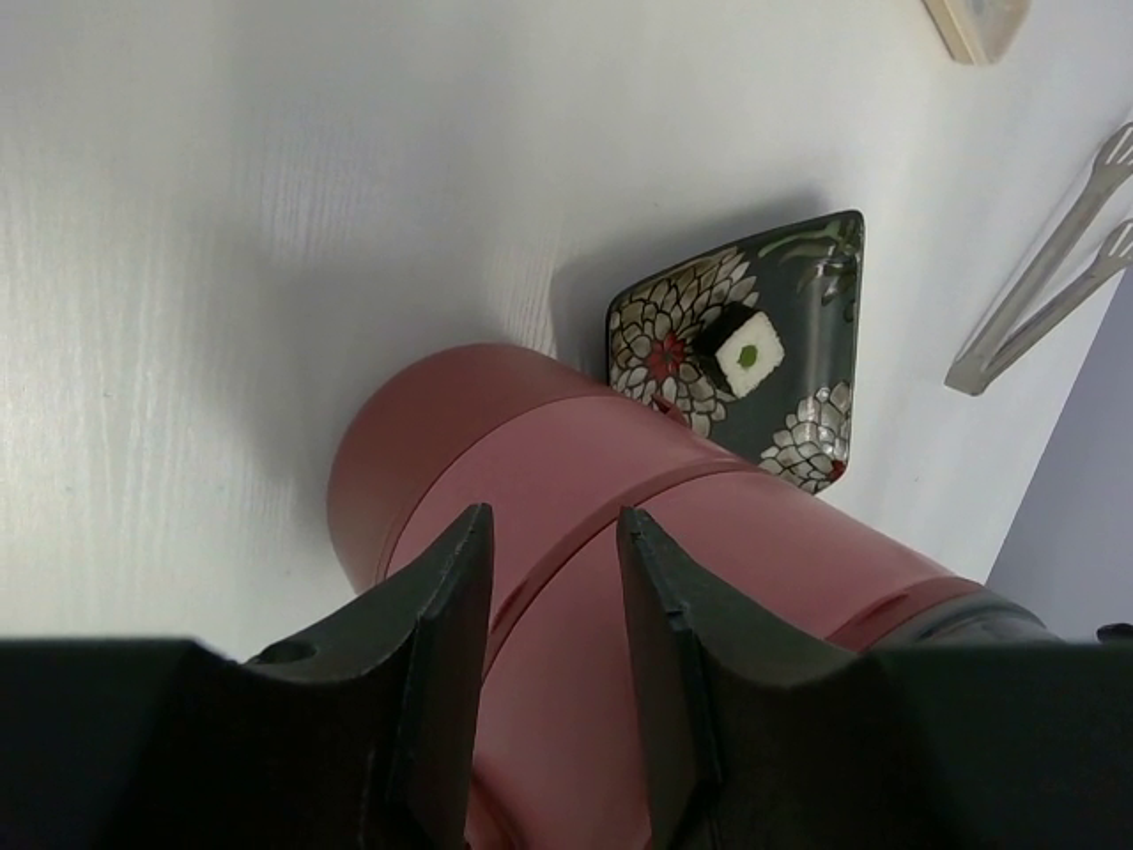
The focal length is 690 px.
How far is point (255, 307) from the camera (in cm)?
26.9
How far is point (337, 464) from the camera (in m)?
0.306
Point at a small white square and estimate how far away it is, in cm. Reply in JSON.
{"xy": [749, 355], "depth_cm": 38.7}
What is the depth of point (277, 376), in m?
0.283
